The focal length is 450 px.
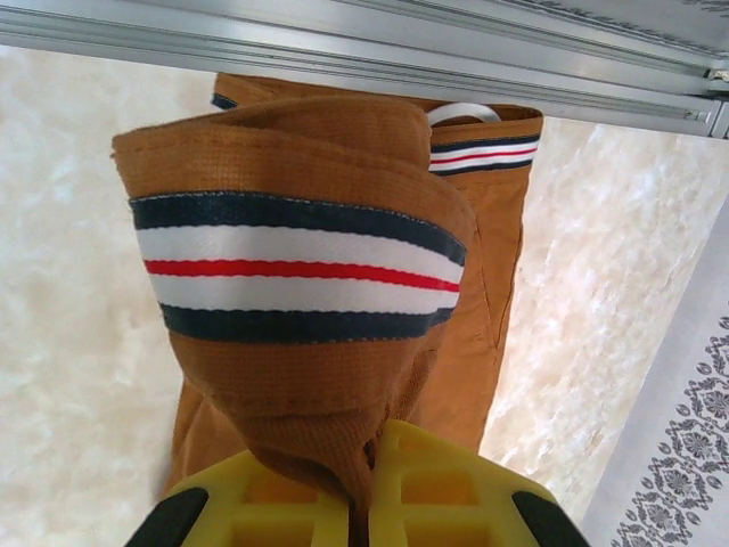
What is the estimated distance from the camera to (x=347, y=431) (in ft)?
0.22

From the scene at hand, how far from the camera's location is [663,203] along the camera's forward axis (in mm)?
410

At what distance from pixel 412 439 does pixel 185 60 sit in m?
0.19

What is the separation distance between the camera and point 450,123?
0.857ft

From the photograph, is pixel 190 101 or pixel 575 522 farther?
pixel 575 522

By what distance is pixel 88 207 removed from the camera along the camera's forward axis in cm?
19.9

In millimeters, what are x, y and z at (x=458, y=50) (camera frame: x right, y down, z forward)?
(62, -137, 270)

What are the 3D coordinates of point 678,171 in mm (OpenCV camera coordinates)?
(291, -96, 402)

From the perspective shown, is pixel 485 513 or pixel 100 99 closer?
pixel 485 513

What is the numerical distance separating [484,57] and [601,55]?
4.59 inches

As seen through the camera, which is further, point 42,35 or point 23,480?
point 23,480

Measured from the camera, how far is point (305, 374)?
0.207ft

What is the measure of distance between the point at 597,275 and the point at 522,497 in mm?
398

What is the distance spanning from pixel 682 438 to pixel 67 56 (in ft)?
2.23

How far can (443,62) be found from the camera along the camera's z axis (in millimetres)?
266

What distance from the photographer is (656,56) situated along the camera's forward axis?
361 millimetres

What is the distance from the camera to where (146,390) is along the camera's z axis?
0.25 metres

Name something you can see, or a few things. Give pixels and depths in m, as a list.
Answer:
- striped waistband [296,268]: 0.061 m
